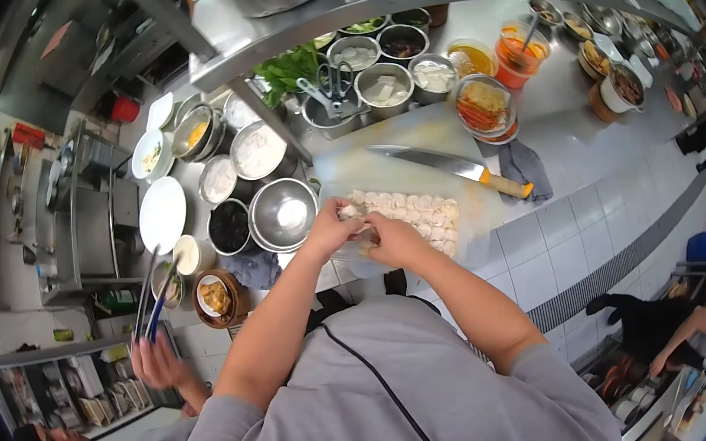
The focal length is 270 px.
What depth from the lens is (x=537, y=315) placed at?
129.6cm

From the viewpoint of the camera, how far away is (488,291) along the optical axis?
1.255ft

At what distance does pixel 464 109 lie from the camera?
0.550 meters

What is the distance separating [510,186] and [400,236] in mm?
312

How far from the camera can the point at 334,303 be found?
4.677ft

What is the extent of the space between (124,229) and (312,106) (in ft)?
6.519

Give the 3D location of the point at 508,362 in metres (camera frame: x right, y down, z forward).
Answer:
(0.236, 0.216, 0.313)

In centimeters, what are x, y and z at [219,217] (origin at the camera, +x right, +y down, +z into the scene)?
(-33.3, -0.7, 60.9)

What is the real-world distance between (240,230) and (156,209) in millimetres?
399

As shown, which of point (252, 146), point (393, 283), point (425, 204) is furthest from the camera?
point (393, 283)

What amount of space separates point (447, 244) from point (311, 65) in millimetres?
584

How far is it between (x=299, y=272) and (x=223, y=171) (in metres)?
0.447

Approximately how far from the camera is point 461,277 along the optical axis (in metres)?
0.410

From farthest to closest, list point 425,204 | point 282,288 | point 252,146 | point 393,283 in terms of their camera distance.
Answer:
point 393,283 > point 252,146 > point 425,204 > point 282,288

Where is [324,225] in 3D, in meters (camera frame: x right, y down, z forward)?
(-0.051, 0.008, 0.475)

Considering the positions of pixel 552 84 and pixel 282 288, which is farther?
pixel 552 84

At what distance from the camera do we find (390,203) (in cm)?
58.0

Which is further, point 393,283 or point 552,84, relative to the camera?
point 393,283

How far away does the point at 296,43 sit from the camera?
25.5 centimetres

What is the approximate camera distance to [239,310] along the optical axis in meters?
0.629

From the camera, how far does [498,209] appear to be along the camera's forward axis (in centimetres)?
56.3

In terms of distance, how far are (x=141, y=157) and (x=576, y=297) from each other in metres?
2.411

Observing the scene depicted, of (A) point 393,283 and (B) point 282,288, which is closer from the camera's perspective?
(B) point 282,288
